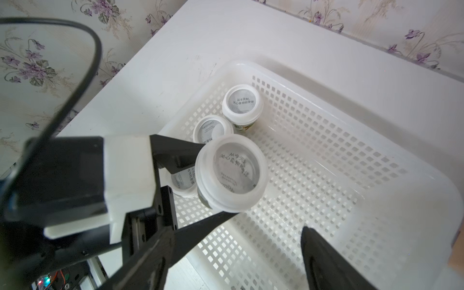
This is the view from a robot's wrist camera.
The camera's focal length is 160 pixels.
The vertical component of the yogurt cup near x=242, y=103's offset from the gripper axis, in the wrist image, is 20 millimetres up.
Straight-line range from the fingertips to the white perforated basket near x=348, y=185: 278 millimetres.
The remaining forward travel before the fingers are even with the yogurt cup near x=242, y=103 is 223 millimetres.
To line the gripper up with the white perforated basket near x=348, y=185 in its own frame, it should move 201 millimetres right and 100 millimetres down.
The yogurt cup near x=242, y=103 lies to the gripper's right.
